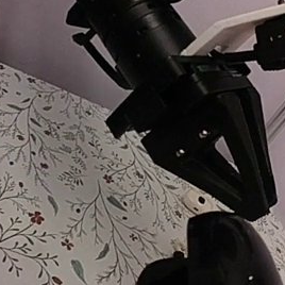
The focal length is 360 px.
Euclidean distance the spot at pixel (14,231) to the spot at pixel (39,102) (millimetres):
293
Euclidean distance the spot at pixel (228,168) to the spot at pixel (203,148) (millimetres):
24
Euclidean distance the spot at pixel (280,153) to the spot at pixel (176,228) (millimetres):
481
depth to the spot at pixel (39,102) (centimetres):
59.9
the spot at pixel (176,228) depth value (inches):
20.8
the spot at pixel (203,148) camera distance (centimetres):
22.8
